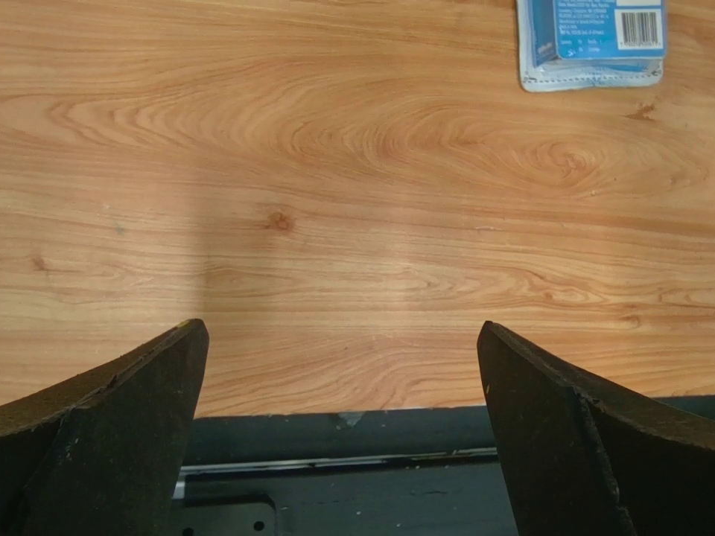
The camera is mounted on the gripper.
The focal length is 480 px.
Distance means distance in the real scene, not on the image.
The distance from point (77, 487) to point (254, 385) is 212 millimeters.
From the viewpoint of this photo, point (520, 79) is 314 millimeters away.
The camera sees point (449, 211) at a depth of 308 millimeters.
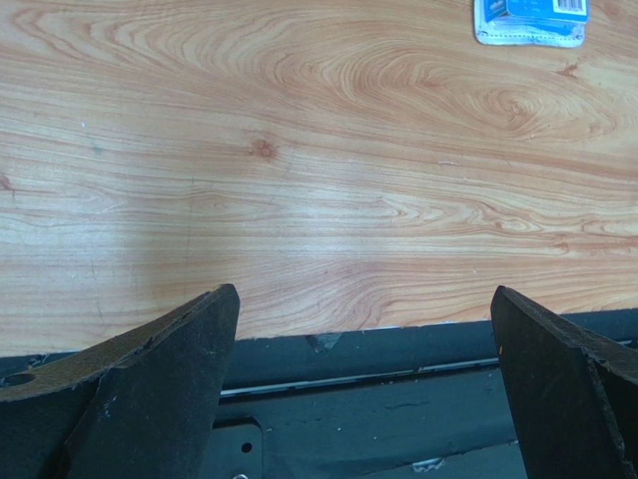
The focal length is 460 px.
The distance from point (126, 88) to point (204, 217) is 79 millimeters.
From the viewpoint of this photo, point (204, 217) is 271 millimeters away.
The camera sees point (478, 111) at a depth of 326 millimeters.
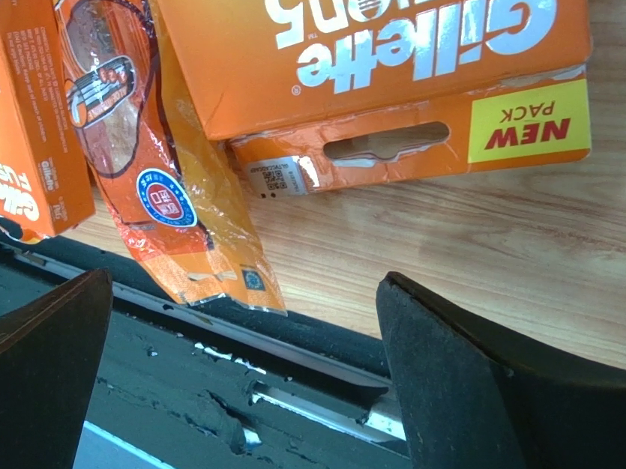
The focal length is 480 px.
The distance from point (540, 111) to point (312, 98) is 55 millimeters.
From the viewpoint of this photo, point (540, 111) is 122 millimeters away.
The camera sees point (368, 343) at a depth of 205 millimeters.
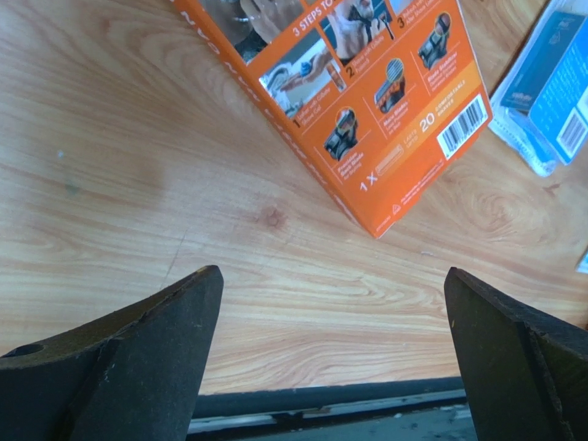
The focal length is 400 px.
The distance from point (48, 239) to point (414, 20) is 177 millimeters.
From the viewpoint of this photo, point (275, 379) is 262 millimeters away.
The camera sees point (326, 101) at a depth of 168 millimeters.
